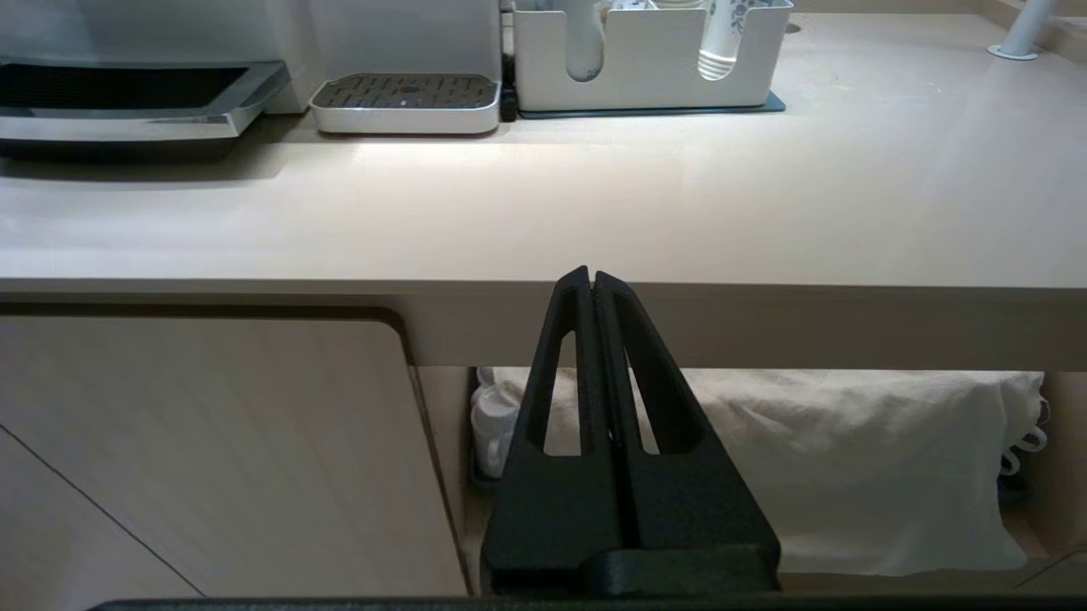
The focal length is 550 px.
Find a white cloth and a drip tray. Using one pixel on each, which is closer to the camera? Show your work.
White cloth: pixel (866, 448), depth ≈ 70.4 cm
Drip tray: pixel (363, 103), depth ≈ 55.0 cm
Comparison: 55.0 < 70.4
Closer to the camera: drip tray
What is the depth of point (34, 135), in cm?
46.4
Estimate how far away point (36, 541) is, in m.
0.71
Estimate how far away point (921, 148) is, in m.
0.54
